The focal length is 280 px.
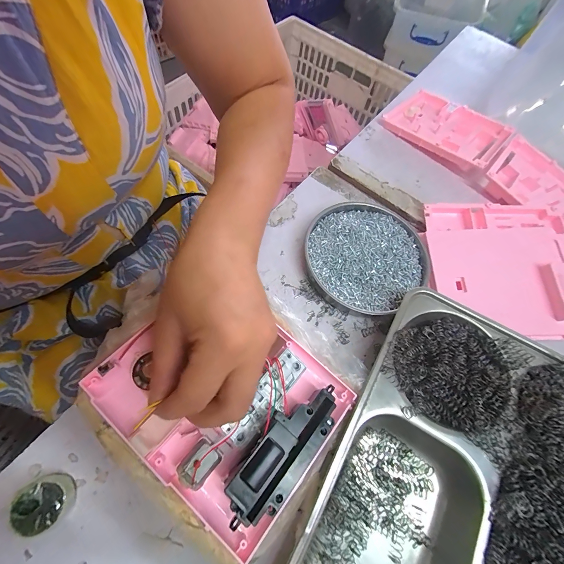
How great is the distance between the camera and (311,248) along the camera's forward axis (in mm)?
303

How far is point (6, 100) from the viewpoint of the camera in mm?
140

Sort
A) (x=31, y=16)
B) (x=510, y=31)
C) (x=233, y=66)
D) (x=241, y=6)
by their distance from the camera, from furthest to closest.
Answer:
(x=510, y=31)
(x=233, y=66)
(x=241, y=6)
(x=31, y=16)

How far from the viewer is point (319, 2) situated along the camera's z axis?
1.90m

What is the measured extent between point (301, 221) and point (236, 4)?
20.0cm

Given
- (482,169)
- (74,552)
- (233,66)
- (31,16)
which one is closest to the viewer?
(31,16)

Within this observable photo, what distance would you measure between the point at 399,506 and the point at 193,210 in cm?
38.9

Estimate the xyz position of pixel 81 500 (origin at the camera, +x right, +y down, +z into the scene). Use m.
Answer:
(-0.148, 0.160, 0.206)

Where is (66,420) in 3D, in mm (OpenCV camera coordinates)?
(-173, 112, 225)

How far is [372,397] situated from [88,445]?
228mm

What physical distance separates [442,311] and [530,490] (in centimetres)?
13.5

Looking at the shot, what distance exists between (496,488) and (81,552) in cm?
29.7

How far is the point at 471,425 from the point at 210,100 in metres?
0.39

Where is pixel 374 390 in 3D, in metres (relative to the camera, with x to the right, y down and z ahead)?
(0.075, 0.088, 0.228)

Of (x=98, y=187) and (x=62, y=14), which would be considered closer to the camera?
(x=62, y=14)

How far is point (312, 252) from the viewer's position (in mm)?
302

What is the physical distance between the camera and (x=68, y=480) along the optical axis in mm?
209

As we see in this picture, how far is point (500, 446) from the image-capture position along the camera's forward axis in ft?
0.68

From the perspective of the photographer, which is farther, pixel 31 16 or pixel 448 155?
pixel 448 155

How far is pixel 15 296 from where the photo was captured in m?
0.26

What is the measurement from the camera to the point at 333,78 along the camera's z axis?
112.0 cm

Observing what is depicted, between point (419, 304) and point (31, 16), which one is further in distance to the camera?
point (419, 304)

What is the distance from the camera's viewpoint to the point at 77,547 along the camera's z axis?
0.643 feet
